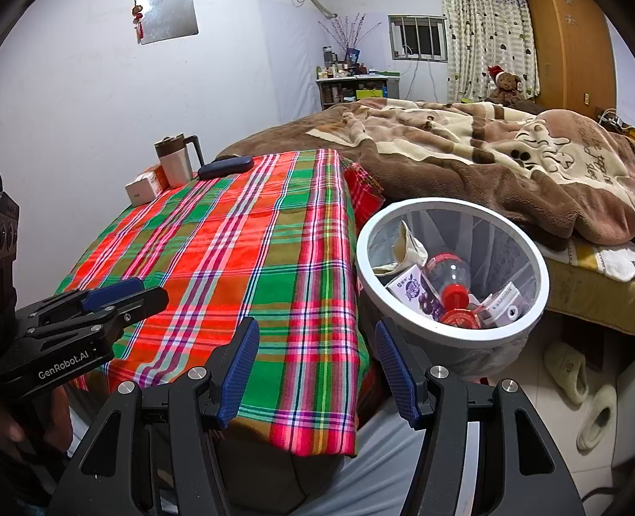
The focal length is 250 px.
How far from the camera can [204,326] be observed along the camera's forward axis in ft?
0.76

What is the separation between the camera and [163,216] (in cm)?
45.1

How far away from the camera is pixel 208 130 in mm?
1290

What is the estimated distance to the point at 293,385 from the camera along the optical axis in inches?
7.01

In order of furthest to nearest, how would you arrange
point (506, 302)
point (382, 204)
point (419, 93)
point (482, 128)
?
point (419, 93), point (482, 128), point (382, 204), point (506, 302)

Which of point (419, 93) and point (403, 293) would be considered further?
point (419, 93)

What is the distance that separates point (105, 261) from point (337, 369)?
46.5cm

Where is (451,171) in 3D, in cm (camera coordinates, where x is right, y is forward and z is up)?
(32.4, 52.7, 21.0)

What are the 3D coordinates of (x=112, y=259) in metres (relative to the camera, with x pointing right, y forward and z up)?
(-0.385, 0.362, -0.002)

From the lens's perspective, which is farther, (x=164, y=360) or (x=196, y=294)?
(x=196, y=294)

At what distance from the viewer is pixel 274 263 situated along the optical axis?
29.4 centimetres

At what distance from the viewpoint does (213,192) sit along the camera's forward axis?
48.0 centimetres

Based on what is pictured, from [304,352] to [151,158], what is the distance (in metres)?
1.32

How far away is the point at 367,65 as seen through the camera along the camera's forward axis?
6.772 feet

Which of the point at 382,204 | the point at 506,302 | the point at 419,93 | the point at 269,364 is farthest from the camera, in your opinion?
the point at 419,93

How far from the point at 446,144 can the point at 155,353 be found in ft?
2.94

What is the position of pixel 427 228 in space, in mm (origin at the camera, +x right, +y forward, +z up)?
(168, 361, 45)

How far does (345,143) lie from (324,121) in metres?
0.26

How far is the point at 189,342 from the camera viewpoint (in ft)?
0.71

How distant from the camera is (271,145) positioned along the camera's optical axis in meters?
0.71

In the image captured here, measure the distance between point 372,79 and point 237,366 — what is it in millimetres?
2632

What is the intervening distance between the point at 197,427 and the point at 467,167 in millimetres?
646

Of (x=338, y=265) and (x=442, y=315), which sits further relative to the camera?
(x=338, y=265)
